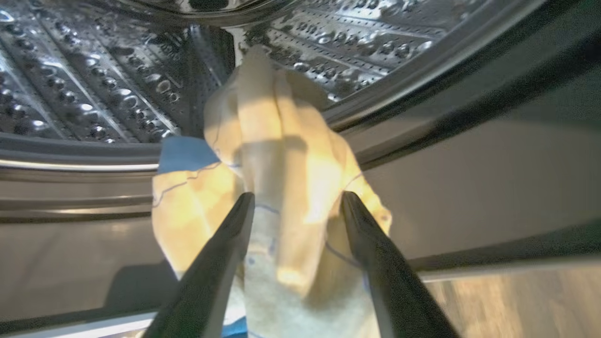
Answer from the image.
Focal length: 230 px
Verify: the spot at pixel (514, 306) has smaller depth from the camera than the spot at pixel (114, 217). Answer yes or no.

no

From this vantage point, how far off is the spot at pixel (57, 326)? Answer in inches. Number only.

4.0

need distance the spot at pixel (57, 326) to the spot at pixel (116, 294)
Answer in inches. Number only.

1.0

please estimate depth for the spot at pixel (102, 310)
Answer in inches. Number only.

4.4

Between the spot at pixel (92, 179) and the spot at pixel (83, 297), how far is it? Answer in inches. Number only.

2.7

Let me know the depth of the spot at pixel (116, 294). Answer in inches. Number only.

4.6

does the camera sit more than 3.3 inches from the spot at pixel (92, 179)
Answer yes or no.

yes

